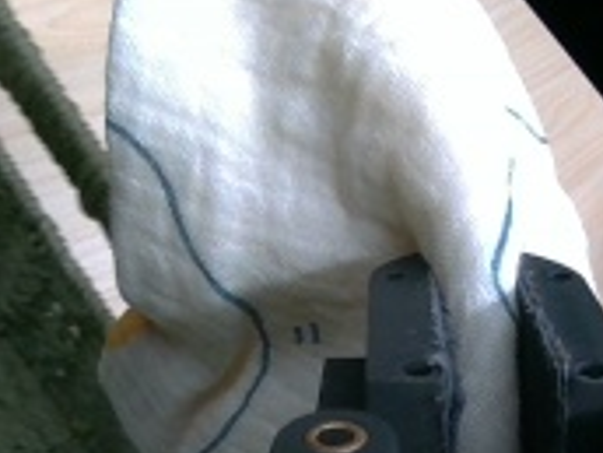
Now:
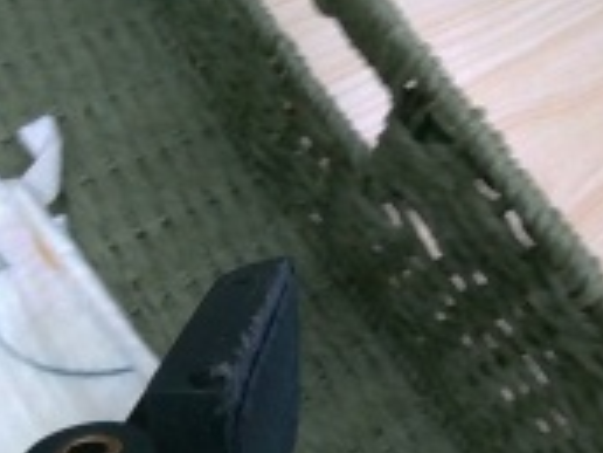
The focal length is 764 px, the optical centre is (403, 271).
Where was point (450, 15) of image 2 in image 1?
hidden
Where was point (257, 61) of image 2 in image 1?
[16, 232]
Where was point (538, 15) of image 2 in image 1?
hidden
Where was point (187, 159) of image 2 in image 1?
out of view
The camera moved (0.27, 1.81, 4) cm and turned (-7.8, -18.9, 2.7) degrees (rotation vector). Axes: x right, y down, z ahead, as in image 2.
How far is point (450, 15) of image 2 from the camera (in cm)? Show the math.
In image 1: hidden, so can't triangulate
Depth by eye ≈ 32.1 cm
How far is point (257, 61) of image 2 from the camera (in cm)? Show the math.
In image 1: (16, 232)
Lens distortion: small
Corrected for the turn = (16, 232) rotated by (7.8, 18.9, -2.7) degrees = (290, 146)
Parallax in y = 146 - 61 = 85 px
Pixels from centre = 146 - 271 = -125 px
Depth = (focal length · move down - pixels from centre · move ahead) / parallax = (764 · 1.81 - (-125) · 4) / 85 = (1382.84 - (-500)) / 85 = 1882.84 / 85 = 22.2 cm
